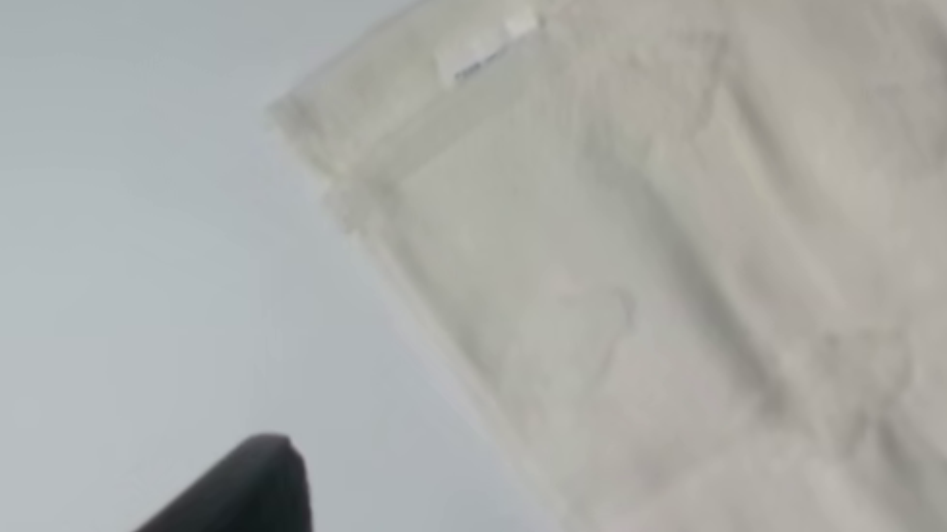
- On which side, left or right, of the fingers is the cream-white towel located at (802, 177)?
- For the cream-white towel located at (802, 177), it's right.
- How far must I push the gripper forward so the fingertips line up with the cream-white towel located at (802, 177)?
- About 0.171 meters, forward only.
